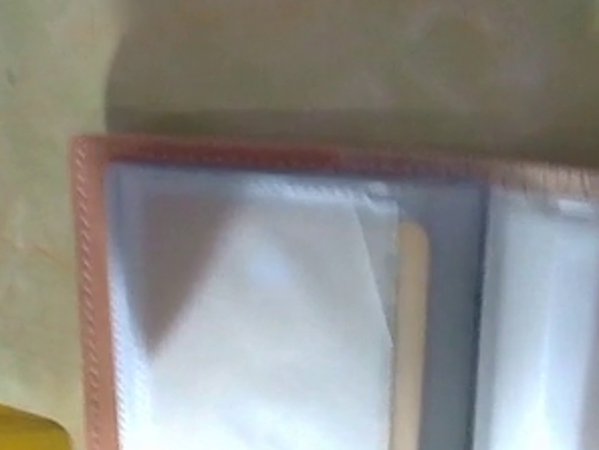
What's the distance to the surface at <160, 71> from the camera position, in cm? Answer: 14.6 centimeters.
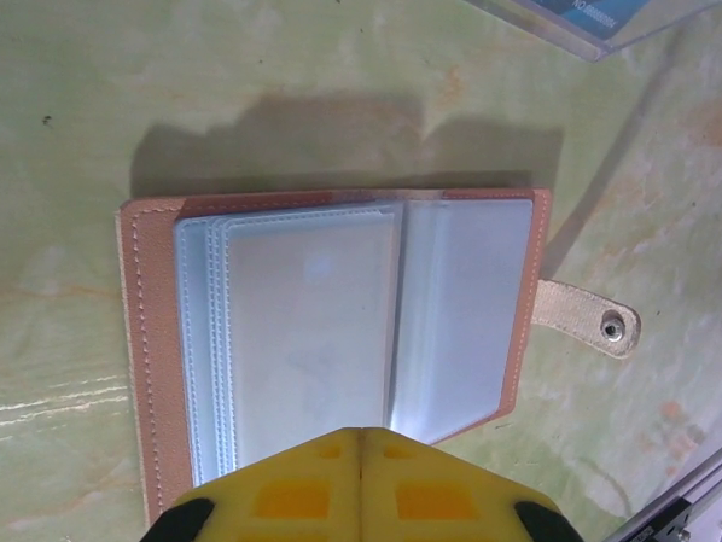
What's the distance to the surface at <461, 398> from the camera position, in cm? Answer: 19.0 centimeters.
